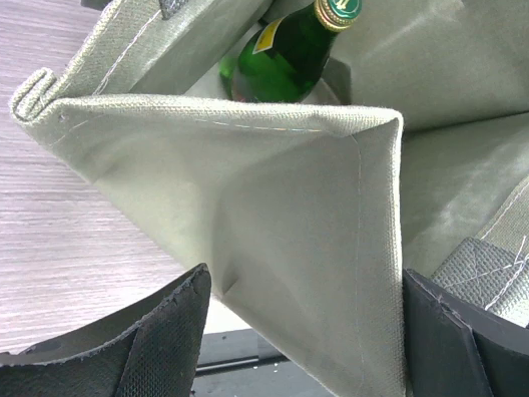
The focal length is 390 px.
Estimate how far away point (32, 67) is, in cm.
32.3
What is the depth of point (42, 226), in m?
0.326
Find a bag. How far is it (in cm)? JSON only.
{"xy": [301, 202], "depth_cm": 15.8}
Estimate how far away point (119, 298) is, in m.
0.353
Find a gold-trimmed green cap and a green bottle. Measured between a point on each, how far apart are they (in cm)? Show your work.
Gold-trimmed green cap: pixel (339, 3), depth ≈ 23.7 cm
Green bottle: pixel (279, 66), depth ≈ 30.1 cm
Gap in the image plane ≈ 4.4 cm
Depth gap = 30.1 − 23.7 = 6.4 cm
Straight-line distance = √(gap in the image plane² + depth gap²) = √(4.4² + 6.4²) = 7.8 cm
